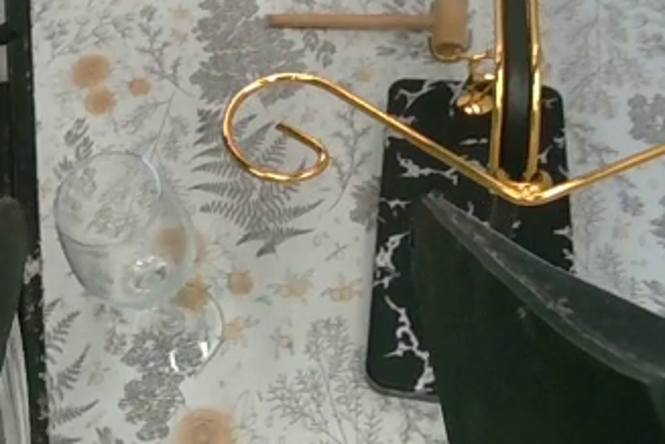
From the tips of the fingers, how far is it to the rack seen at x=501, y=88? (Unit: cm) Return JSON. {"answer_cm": 24.0}
